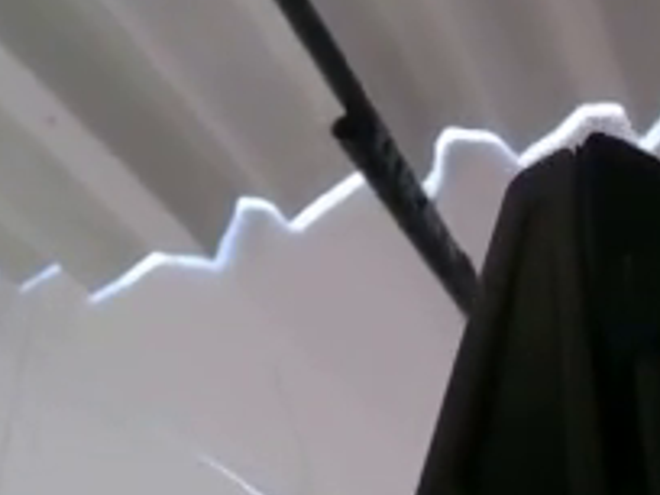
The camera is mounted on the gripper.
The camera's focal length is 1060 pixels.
For this image, determine the depth of pixel (59, 438). Measure in m. A rough figure will do. Leave out the unit.
=> 1.7
Which is nearer in depth, pixel (270, 273) or pixel (173, 33)?
=> pixel (173, 33)
What's the range from the camera to pixel (467, 1)? Measure in m. A rough figure will do. Leave out the unit.
=> 1.3
Let me know whether pixel (66, 448) is farther from the camera than 3 m. Yes or no?
=> no
Quick one: depth of pixel (571, 105)? Measure in m. A rough figure will do. Leave out the unit.
=> 1.5
please estimate depth for pixel (341, 477)
Measure in m. A rough figure will do. Leave out the unit.
=> 1.5
